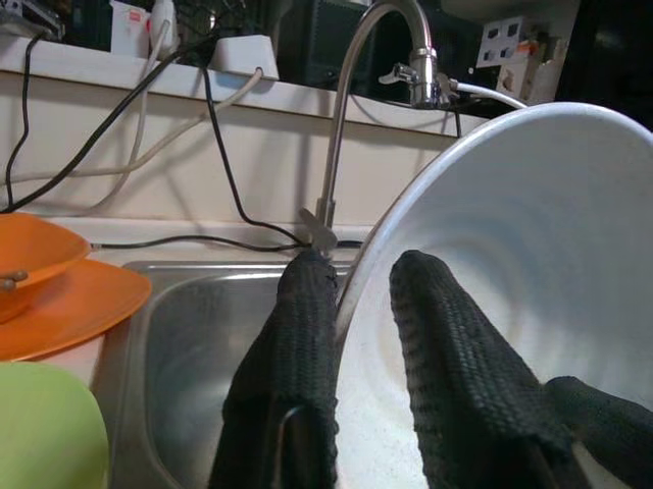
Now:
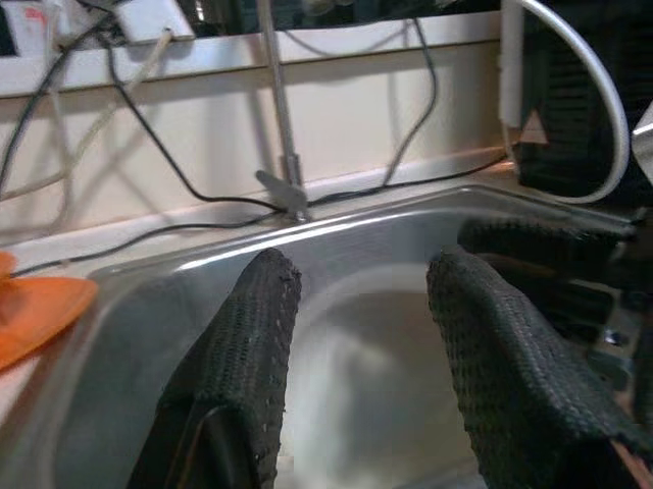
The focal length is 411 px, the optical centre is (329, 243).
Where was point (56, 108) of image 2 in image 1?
[143, 107]
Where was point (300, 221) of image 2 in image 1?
hidden
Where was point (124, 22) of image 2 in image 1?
[225, 53]
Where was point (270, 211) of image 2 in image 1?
[293, 243]
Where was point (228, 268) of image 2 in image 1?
[250, 286]
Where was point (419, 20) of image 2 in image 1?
[459, 116]
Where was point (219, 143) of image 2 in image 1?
[265, 172]
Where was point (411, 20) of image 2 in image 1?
[452, 114]
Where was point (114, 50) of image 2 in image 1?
[208, 72]
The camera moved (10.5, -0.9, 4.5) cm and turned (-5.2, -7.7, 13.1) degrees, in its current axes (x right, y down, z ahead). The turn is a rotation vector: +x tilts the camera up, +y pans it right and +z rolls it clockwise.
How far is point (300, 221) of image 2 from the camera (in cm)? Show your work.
Same point in image 1: hidden, so can't triangulate
Depth by eye ≈ 55.0 cm
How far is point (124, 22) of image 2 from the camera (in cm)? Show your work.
Same point in image 1: (225, 53)
Lens distortion: small
Without the rotation = (225, 53) rotated by (5.2, 7.7, -13.1) degrees = (234, 36)
Parallax in x = 234 - 124 = 110 px
Pixels from centre = 234 - 329 = -95 px
Depth = (focal length × move right - pixels from centre × move ahead) / parallax = (411 × 10.5 - (-95) × 4.5) / 110 = (4315.5 - (-427.5)) / 110 = 4743 / 110 = 43.1 cm
